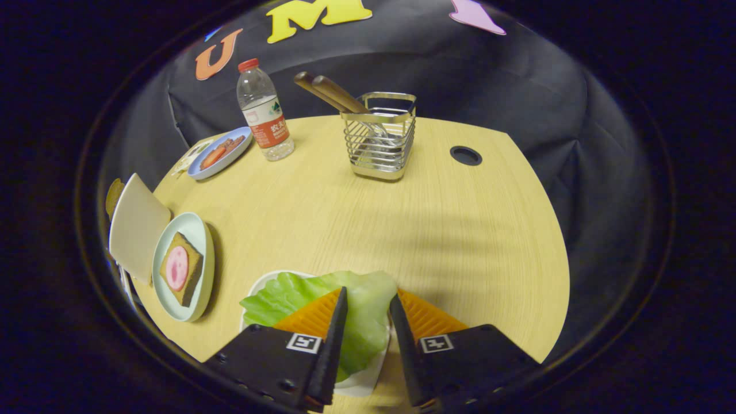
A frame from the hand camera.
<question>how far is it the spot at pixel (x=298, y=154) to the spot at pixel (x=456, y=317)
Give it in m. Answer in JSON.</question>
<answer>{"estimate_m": 0.356}</answer>
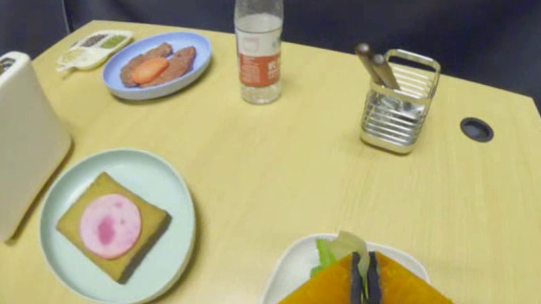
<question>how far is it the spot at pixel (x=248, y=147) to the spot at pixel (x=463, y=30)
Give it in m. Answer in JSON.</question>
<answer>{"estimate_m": 0.534}</answer>
